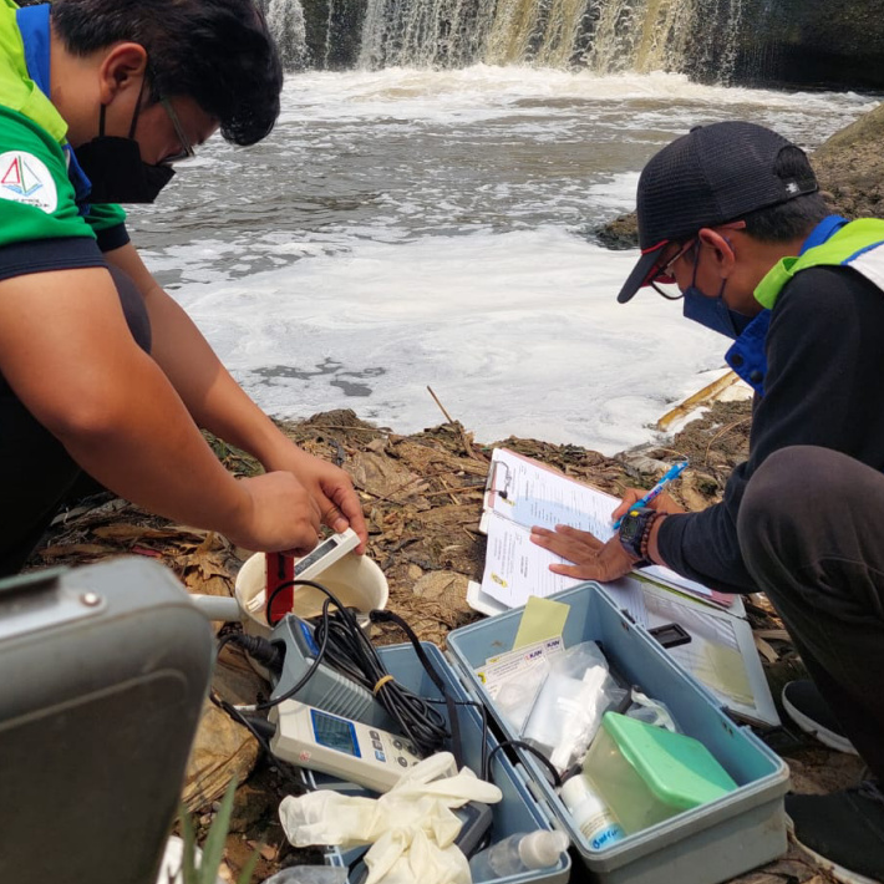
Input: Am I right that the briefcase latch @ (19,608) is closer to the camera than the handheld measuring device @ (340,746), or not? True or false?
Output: true
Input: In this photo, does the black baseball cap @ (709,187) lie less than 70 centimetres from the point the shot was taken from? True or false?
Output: false
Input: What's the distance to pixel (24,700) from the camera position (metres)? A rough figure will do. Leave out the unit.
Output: 0.62
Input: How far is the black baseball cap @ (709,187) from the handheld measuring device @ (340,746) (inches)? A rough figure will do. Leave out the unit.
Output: 31
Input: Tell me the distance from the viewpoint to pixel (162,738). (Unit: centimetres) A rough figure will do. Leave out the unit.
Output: 67
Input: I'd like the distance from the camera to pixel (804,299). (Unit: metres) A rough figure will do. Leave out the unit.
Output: 1.33
